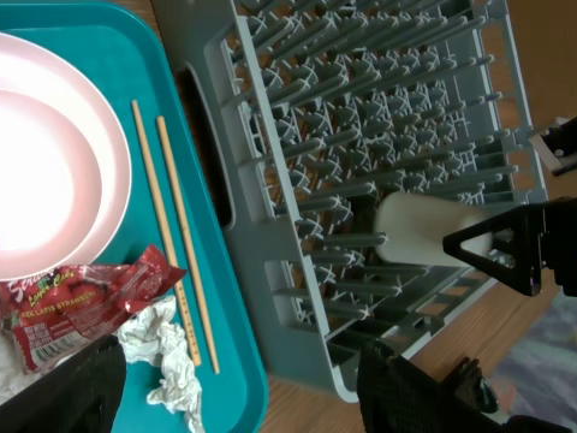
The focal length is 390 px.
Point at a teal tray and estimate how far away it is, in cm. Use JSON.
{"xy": [95, 35], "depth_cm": 32.7}
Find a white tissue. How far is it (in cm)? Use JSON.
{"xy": [152, 337], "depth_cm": 30.5}
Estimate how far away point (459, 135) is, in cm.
61.8
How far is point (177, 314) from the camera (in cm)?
34.6
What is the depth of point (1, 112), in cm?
28.2
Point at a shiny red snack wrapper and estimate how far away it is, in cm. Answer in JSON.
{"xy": [58, 308], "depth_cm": 26.2}
